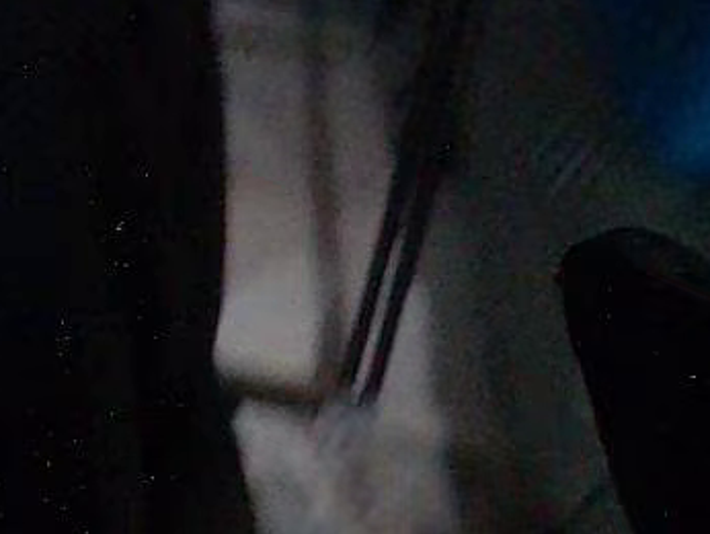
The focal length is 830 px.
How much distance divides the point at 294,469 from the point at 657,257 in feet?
2.399

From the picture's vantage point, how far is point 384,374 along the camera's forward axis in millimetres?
863

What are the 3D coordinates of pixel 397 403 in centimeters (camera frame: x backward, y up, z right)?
(-84.7, -13.5, 4.0)

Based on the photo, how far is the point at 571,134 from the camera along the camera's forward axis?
67.8cm

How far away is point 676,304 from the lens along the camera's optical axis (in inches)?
3.30

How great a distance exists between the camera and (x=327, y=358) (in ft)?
2.812

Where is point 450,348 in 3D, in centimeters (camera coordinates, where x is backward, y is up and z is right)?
(-89.5, -8.4, 9.7)

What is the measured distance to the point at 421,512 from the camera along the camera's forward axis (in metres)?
0.790

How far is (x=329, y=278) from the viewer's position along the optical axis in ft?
3.004

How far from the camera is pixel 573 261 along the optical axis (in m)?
0.105

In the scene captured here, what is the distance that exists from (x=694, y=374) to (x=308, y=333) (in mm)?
795

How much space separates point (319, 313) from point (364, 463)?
16.6 centimetres

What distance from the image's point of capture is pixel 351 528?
76.8 cm

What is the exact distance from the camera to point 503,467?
83.1 cm

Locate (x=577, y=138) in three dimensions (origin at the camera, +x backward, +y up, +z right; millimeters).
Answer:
(-668, 101, 171)
